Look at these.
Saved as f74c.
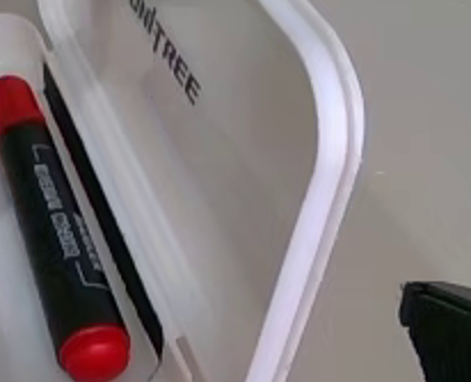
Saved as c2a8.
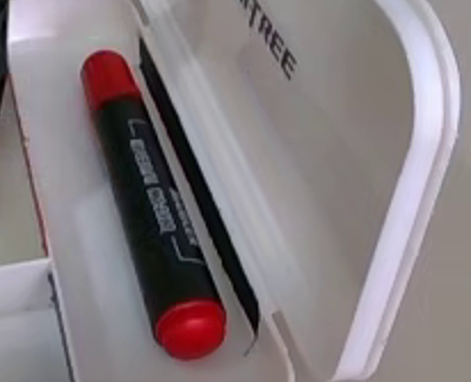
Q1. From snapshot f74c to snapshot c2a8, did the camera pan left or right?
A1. left

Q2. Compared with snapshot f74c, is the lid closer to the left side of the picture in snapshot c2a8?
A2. no

